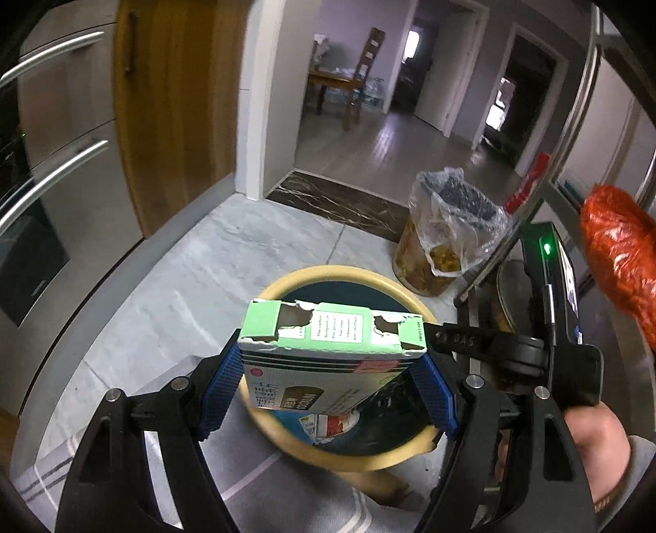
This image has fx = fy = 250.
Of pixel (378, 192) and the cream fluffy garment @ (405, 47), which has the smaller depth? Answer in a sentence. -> I can't tell, because I don't see any cream fluffy garment.
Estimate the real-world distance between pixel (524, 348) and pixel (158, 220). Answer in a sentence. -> Pixel (524, 348) and pixel (158, 220) sit about 71.9 cm from each other.
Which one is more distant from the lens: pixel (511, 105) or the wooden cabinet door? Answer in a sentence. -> Of the pair pixel (511, 105) and the wooden cabinet door, the one farther out is pixel (511, 105).
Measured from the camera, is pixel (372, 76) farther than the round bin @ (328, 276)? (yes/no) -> yes
